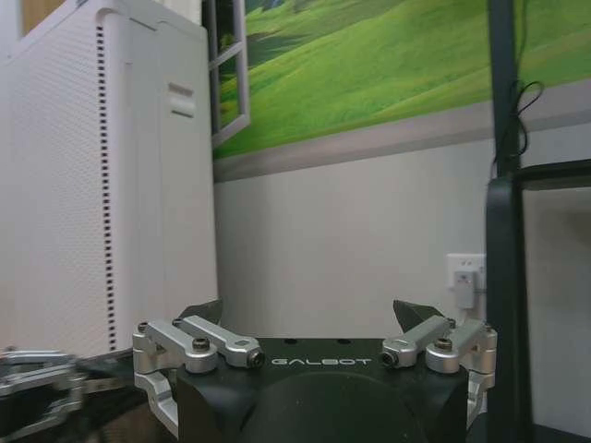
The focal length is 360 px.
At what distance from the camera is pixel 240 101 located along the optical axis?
4.042 ft

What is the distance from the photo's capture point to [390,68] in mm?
918

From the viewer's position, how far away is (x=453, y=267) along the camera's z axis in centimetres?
83.7

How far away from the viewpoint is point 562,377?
0.722 metres

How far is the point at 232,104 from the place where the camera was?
1257 mm

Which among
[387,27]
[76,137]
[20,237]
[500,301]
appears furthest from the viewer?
[20,237]

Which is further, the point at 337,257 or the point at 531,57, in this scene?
the point at 337,257

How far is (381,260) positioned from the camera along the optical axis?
3.122 ft

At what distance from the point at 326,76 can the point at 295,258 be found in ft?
1.796

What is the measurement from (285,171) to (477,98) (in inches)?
21.97

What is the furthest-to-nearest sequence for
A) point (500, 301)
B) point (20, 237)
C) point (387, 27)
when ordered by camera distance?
point (20, 237)
point (387, 27)
point (500, 301)

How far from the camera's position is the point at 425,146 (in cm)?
87.3

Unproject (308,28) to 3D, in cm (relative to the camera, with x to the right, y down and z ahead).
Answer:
(5.1, -57.8, 105.8)

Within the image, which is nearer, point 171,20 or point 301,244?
point 171,20

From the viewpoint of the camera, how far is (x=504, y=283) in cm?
55.3

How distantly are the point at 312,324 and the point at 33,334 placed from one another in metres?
0.818

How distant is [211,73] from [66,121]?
0.604 metres

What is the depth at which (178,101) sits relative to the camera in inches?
34.26

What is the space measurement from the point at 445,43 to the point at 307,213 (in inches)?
22.07

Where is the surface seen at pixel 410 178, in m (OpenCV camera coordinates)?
(0.297, -0.112, 0.898)

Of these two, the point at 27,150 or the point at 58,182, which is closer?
the point at 58,182

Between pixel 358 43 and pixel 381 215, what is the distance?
1.535 feet

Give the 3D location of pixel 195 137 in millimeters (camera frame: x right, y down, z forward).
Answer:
(-243, -217, 911)
